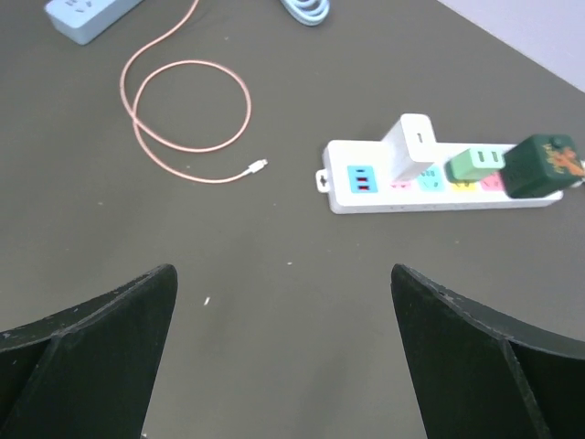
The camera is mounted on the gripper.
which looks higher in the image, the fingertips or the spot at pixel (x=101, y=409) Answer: the fingertips
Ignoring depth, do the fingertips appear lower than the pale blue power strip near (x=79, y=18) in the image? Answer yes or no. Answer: yes
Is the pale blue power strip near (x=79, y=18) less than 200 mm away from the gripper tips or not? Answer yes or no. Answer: no
